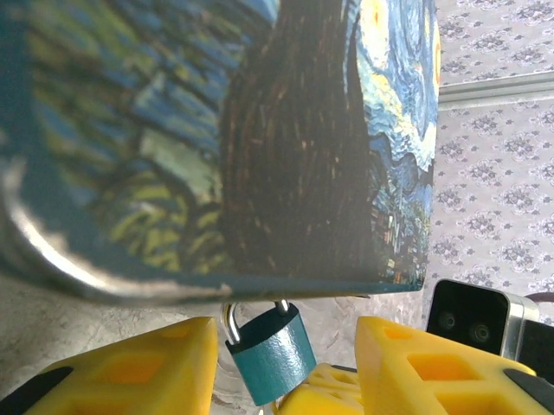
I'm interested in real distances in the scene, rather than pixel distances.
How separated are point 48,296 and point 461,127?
86.9 cm

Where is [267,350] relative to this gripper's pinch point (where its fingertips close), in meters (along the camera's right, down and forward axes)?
(-0.004, 0.006, 0.003)

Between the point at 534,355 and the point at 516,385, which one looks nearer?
the point at 516,385

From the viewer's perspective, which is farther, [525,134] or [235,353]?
[525,134]

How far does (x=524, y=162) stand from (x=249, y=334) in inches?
31.11

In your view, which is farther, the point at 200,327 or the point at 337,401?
the point at 337,401

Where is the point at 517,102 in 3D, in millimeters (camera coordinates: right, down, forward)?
(525, -228, 729)

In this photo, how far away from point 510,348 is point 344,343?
0.167 metres

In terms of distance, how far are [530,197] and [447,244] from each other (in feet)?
0.577

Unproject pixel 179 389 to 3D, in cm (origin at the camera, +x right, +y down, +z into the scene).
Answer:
(-1.8, 3.4, 6.4)

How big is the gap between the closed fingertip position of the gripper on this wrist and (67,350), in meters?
0.060

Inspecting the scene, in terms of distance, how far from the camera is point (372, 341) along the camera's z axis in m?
0.077

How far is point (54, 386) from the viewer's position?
0.193 feet

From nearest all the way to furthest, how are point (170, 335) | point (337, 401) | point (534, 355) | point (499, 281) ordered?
point (170, 335)
point (337, 401)
point (534, 355)
point (499, 281)

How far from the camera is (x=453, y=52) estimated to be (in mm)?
657

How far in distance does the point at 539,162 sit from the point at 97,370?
0.839 metres

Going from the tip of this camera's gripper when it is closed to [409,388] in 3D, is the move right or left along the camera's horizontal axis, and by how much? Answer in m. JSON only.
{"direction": "right", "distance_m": 0.021}

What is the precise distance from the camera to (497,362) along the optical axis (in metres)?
0.065

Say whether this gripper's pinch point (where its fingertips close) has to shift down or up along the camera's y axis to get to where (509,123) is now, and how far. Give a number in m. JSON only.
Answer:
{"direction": "up", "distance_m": 0.217}

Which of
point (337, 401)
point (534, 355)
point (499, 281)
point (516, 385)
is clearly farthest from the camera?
point (499, 281)

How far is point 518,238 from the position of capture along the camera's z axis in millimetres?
647

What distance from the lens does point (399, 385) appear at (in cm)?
6.0

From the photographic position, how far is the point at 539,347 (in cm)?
13.8

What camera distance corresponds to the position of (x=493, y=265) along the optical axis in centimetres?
65.3

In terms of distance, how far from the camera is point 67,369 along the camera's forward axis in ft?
0.209

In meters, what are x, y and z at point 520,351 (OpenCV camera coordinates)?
(0.104, 0.061, 0.142)
